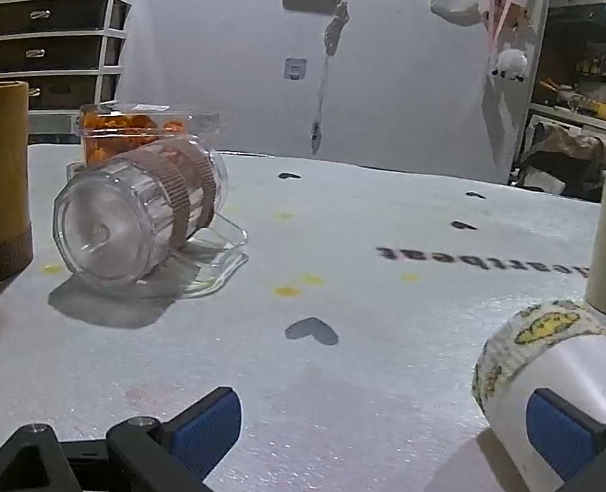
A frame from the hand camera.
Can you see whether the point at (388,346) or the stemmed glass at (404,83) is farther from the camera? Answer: I can't tell, because I don't see any stemmed glass.
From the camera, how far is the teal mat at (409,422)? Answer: I don't see a teal mat.
What distance separates the table at (385,261) from the camera? Answer: Estimated at 15.2 in.
